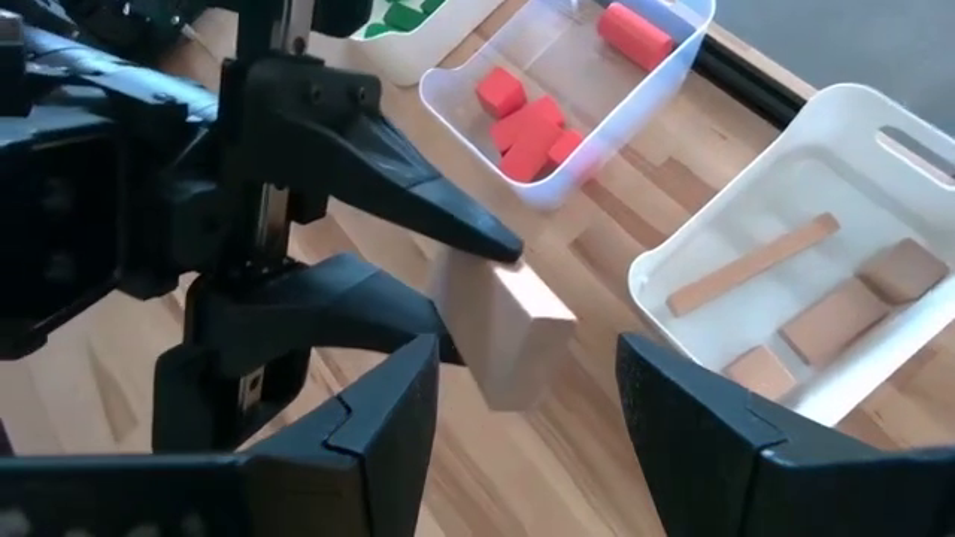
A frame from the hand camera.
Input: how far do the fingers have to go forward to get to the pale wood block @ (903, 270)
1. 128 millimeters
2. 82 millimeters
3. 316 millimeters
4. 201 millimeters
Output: 4
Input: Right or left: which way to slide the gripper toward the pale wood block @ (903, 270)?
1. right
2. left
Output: 1
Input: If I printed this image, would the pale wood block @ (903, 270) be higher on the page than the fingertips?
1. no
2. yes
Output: 2
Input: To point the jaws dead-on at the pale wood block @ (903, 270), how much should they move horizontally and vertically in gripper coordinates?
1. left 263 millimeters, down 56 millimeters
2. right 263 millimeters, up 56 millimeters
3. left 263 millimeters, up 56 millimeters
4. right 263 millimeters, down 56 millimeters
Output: 4
